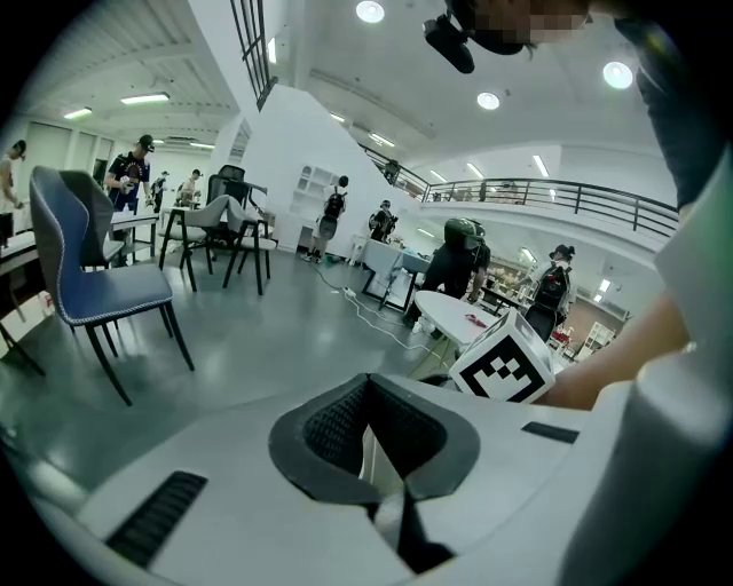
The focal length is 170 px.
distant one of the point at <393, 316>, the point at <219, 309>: point at <393, 316>
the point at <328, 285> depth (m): 2.41
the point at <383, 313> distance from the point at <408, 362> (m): 0.86
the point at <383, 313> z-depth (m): 2.15
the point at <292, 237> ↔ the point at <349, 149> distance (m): 2.57
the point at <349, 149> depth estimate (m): 3.54
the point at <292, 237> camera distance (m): 3.47
